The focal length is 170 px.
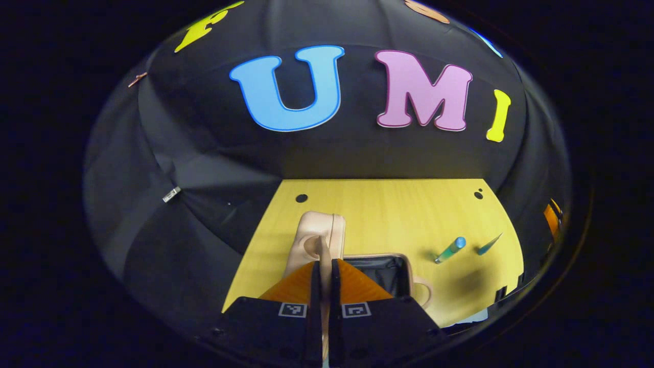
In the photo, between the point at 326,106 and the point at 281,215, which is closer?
the point at 326,106

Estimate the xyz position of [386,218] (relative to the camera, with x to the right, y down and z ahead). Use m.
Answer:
(0.208, 0.131, 0.584)

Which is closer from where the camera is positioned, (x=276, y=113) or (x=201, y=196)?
(x=276, y=113)

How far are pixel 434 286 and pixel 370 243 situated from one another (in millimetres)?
284

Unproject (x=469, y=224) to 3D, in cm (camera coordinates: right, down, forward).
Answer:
(57.1, 17.1, 48.2)

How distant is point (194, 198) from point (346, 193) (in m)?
0.69

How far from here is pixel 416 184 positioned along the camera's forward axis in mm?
712

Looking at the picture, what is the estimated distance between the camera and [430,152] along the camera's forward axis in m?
0.56

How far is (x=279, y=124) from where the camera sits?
1.621 ft

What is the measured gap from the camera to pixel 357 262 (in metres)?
0.41

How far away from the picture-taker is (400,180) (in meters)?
0.74

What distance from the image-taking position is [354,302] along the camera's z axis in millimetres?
72

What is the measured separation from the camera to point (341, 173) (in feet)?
2.31

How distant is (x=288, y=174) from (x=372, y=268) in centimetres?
55.7

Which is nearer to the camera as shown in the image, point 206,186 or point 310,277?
point 310,277

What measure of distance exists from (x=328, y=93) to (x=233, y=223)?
2.477 ft

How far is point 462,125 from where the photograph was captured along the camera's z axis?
1.418 feet

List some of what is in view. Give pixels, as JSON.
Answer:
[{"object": "suitcase lid", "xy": [317, 237]}]
